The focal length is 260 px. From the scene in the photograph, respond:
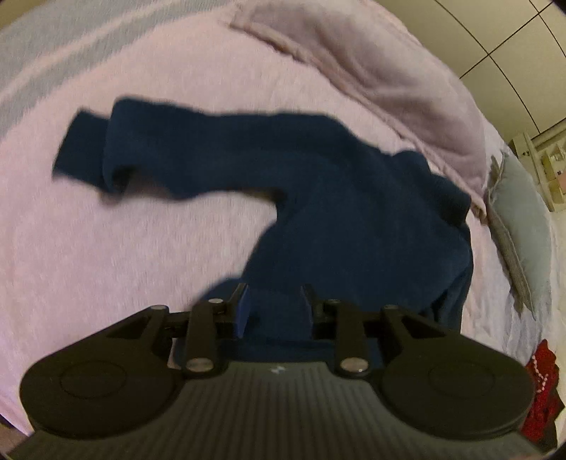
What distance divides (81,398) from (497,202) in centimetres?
77.1

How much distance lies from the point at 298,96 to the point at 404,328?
40.1 centimetres

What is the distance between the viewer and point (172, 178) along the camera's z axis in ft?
0.896

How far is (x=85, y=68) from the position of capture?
0.256m

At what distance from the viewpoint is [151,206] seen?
262 mm

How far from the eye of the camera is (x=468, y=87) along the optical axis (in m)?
1.171

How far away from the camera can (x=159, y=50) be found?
313 mm

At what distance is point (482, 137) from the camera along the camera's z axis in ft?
1.637

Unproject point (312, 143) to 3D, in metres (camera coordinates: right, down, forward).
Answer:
(0.052, -0.116, 0.360)

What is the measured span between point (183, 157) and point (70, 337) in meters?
0.234

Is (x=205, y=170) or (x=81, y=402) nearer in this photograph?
(x=81, y=402)

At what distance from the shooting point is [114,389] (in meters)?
0.044

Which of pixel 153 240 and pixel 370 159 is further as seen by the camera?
pixel 370 159

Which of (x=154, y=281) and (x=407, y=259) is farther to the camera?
(x=407, y=259)

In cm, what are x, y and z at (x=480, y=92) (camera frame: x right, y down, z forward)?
(129.7, -84.1, 114.0)

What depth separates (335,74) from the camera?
1.381 ft

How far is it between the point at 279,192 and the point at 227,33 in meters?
0.312

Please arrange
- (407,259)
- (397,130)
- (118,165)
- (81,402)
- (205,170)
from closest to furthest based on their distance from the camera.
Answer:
(81,402), (118,165), (205,170), (407,259), (397,130)

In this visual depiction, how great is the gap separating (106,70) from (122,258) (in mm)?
269

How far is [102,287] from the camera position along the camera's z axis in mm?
218

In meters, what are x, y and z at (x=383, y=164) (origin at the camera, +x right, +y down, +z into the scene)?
(0.178, -0.102, 0.408)

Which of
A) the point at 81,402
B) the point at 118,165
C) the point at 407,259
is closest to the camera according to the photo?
the point at 81,402

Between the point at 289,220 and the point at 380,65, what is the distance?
0.356 meters
